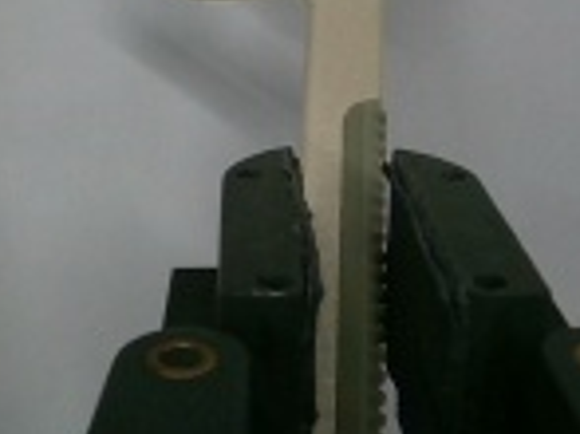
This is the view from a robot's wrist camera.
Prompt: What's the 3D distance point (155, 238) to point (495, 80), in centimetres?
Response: ~6.4 cm

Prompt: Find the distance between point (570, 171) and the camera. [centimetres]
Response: ~14.4 cm

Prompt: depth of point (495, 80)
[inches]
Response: ~5.9 in

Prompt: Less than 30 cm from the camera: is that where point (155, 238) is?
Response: yes

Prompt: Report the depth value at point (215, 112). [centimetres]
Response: ~14.3 cm

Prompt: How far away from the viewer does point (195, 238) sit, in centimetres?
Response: ~13.5 cm

